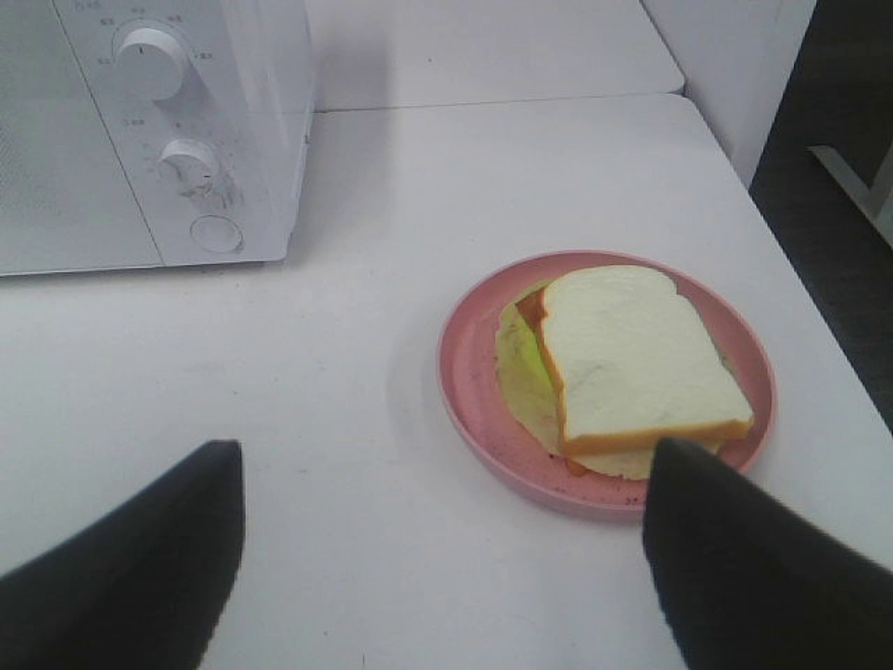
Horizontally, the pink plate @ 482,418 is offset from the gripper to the right.
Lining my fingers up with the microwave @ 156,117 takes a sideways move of 17.6 cm left.
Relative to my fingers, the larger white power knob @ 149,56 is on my left.
